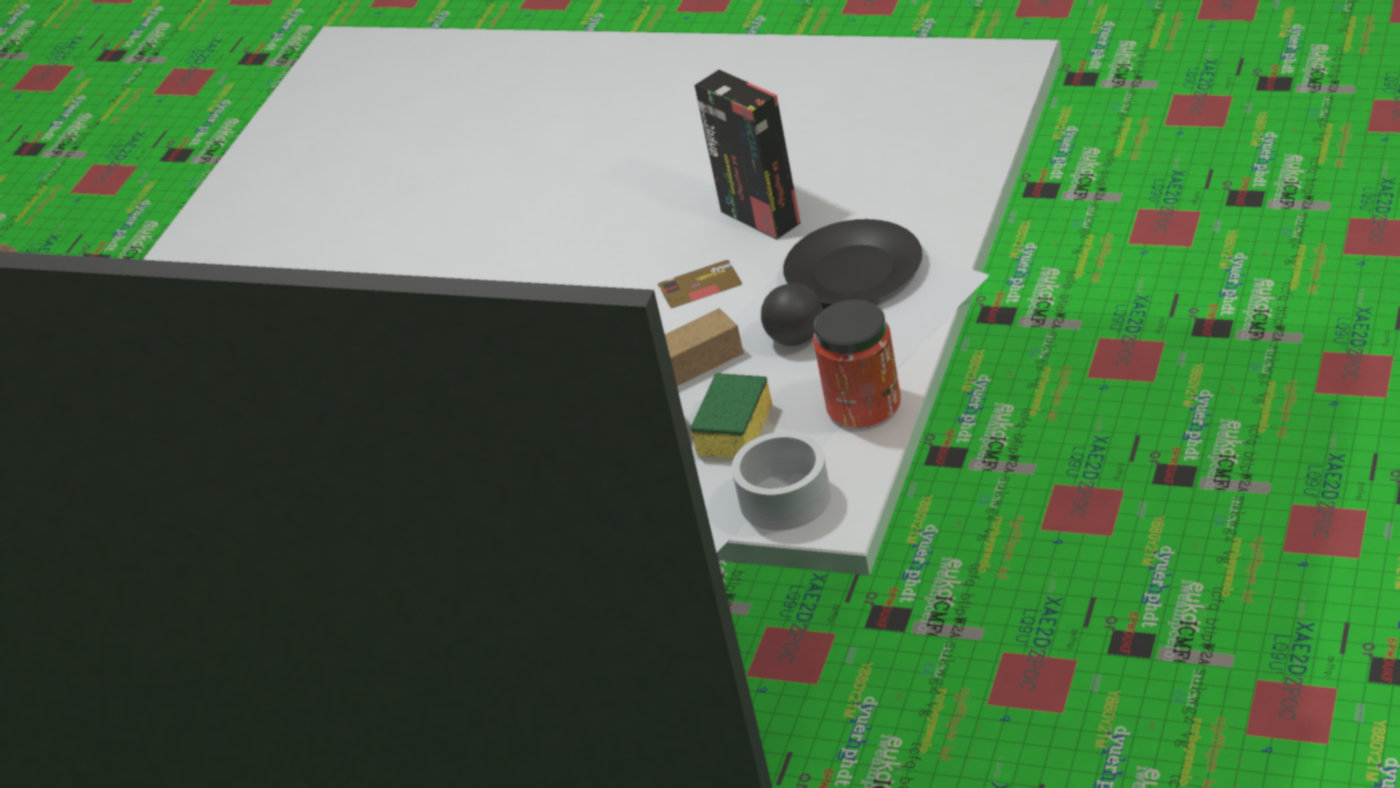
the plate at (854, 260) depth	267 centimetres
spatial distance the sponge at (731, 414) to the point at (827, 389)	10 centimetres
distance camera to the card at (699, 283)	270 centimetres
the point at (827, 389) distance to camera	244 centimetres
